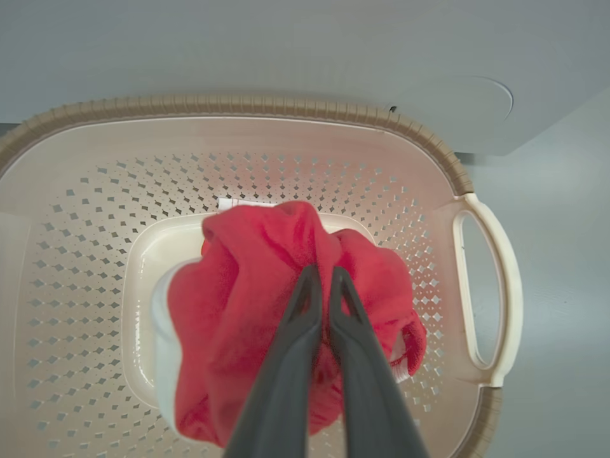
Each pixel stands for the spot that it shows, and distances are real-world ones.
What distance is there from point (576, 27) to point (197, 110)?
0.719 feet

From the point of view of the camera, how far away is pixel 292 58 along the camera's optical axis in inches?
7.56

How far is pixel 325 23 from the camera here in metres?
0.17

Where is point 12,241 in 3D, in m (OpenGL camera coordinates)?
(-0.170, -0.007, -0.189)

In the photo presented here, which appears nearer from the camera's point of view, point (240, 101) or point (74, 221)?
point (240, 101)

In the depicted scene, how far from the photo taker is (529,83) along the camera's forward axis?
20.7cm

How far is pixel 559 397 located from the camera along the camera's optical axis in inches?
11.21

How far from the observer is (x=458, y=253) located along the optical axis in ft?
0.55

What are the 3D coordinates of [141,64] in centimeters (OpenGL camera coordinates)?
(-10.3, 10.4, -20.0)

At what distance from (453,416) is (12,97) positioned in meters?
0.37

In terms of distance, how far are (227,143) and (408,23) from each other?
0.419ft

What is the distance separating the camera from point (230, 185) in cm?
25.5

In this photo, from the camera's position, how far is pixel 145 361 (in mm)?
256

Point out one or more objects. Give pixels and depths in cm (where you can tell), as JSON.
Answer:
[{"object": "bright red soft fabric clothes", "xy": [242, 306]}, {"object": "cream perforated plastic basket", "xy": [210, 105], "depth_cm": 17.4}]

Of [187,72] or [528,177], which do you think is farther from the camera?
[528,177]

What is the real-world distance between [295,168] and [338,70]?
7.2cm

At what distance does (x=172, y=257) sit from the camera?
0.913ft

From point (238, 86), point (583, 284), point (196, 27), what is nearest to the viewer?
point (196, 27)
